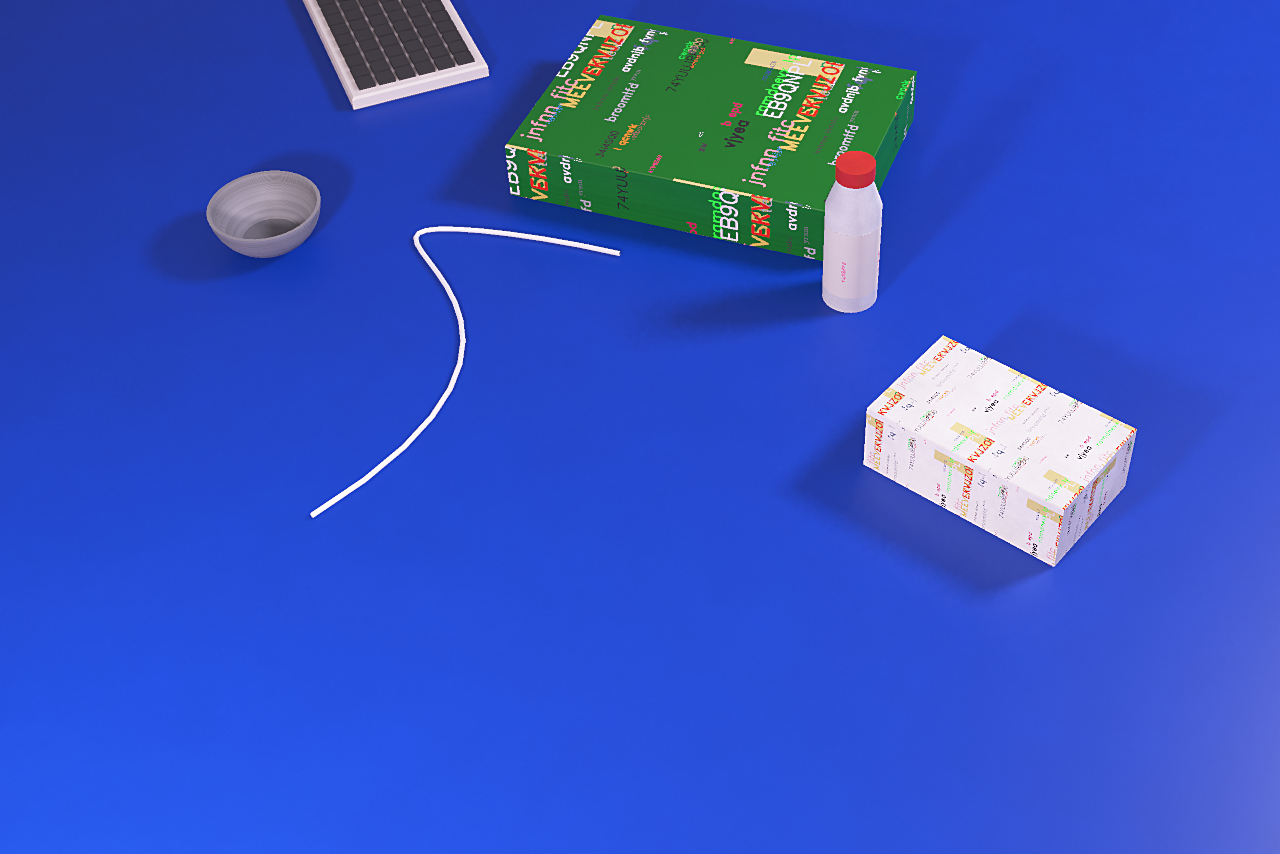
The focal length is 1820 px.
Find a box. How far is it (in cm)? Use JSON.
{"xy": [998, 448], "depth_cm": 125.2}
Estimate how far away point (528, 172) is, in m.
1.546
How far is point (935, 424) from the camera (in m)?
1.271
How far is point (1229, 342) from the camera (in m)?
1.402
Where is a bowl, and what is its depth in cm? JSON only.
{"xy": [265, 213], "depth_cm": 155.7}
